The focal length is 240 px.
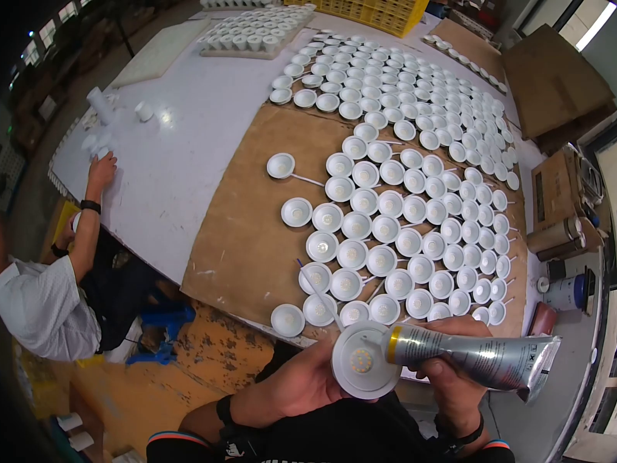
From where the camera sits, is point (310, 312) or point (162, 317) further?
point (162, 317)

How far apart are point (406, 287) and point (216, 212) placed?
1.661ft

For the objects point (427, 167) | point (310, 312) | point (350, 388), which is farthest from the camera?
point (427, 167)

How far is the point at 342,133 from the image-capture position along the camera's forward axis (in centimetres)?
66.1

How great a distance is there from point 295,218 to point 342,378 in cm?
42.6

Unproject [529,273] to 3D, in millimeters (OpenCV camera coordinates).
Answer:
(789, 155, 567)

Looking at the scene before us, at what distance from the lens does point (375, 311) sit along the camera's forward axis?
499mm

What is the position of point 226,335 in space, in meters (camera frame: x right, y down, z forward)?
(-0.478, 0.582, 1.194)

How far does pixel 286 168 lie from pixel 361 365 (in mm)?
496

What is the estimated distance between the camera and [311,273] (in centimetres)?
52.3

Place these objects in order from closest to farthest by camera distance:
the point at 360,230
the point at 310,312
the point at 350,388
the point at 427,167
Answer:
the point at 350,388 → the point at 310,312 → the point at 360,230 → the point at 427,167

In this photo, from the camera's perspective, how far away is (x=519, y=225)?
0.612 meters

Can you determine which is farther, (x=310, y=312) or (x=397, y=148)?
(x=397, y=148)

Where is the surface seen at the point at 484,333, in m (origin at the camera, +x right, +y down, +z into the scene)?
(0.129, 0.078, 0.129)

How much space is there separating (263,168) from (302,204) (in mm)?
160

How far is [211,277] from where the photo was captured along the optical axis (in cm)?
52.9

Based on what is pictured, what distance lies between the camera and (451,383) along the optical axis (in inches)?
4.86

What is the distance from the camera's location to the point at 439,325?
14.7 centimetres

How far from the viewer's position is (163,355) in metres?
0.967

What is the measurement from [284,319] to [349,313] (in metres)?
0.142

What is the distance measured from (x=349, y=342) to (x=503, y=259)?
659 millimetres

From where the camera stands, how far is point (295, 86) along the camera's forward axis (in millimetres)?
702

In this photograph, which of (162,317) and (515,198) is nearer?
(515,198)
